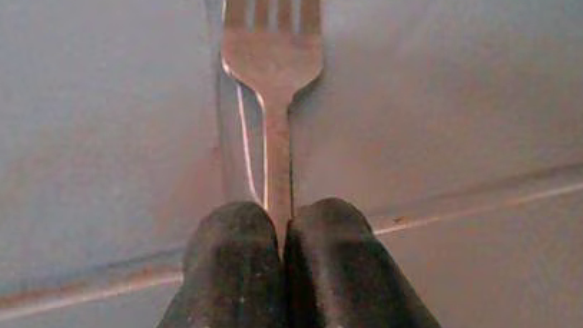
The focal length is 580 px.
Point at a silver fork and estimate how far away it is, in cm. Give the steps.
Pixel: (270, 56)
Endpoints: (223, 59), (321, 68)
Size in the image = sqrt((321 - 223)^2 + (68 - 59)^2) = 98 px
True size ≈ 2.2 cm
Distance = focal length * true size / size in the image = 580 * 2.2 / 98 = 13.0 cm
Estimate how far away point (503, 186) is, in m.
0.12
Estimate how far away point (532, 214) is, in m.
0.12
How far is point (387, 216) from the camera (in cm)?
11.7
